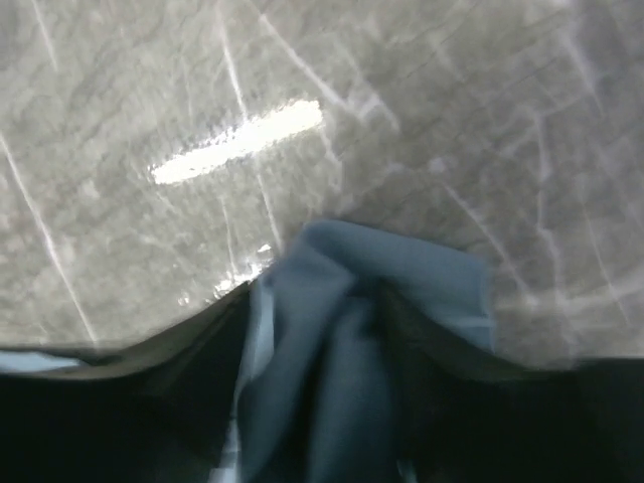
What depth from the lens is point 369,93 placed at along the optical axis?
12.3cm

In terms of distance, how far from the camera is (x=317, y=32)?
119 mm

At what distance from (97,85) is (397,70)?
10.8cm

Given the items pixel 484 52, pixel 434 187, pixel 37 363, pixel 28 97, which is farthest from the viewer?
pixel 37 363

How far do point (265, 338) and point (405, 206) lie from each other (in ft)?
0.23

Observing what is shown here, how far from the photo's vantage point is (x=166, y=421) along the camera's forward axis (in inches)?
2.60

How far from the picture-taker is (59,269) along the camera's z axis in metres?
0.19

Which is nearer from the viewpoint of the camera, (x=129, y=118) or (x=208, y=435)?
(x=208, y=435)

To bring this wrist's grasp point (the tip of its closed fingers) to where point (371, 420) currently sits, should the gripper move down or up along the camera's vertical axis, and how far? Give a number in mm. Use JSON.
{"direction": "down", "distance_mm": 45}

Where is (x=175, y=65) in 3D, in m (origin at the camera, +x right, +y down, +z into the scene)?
(-0.053, -0.059, 0.133)

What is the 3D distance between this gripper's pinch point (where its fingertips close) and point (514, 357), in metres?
0.08

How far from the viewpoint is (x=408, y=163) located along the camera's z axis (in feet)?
0.43

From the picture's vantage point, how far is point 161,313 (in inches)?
7.35

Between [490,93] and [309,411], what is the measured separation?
122 millimetres

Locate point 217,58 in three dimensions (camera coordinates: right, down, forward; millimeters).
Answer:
(-37, -59, 129)

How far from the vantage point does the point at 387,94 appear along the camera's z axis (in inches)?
4.81

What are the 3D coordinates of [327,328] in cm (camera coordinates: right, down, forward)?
(-0.1, 3.2, 14.3)

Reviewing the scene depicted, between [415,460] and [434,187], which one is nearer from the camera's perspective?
[415,460]

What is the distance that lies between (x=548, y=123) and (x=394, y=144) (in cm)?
4.6

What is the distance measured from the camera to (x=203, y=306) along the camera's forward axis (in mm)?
179

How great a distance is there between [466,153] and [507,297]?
0.183 ft

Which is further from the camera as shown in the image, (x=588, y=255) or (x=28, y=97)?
(x=28, y=97)

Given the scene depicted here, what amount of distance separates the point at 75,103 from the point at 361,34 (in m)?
0.11

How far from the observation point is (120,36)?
5.25 inches

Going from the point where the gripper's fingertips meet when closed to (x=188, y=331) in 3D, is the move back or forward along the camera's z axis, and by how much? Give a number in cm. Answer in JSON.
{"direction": "back", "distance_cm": 5.6}

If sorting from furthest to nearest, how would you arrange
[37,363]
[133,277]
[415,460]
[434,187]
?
1. [37,363]
2. [133,277]
3. [434,187]
4. [415,460]

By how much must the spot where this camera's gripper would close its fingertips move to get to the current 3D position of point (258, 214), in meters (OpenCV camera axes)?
(-0.022, -0.028, 0.002)
